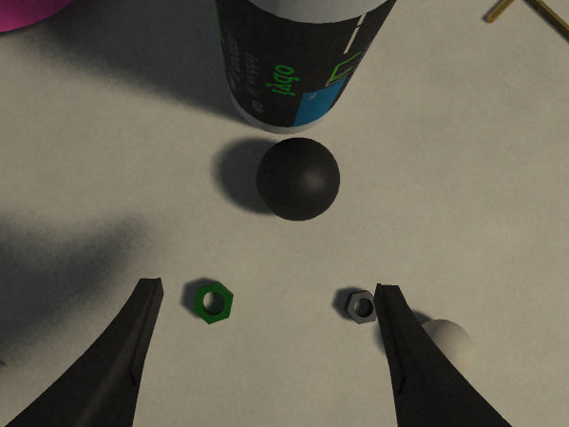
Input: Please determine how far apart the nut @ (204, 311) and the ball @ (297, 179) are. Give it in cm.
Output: about 8.7cm
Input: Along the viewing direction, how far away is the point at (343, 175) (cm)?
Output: about 24.1cm
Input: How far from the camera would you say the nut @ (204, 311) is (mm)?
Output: about 220mm
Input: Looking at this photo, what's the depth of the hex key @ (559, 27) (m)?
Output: about 0.255m
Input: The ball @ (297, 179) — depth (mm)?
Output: about 196mm
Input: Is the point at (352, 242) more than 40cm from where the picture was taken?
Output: nope
